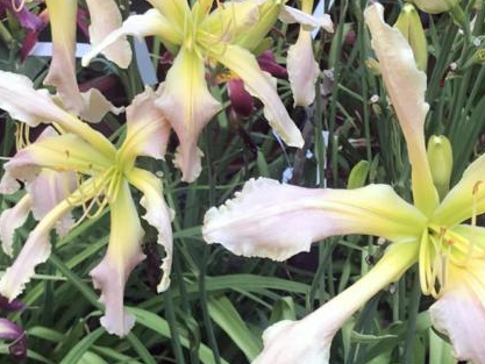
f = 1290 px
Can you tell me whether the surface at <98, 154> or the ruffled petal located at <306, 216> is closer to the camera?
the ruffled petal located at <306, 216>
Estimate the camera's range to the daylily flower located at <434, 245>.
64.4 cm
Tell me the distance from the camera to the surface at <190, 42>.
71.5 cm
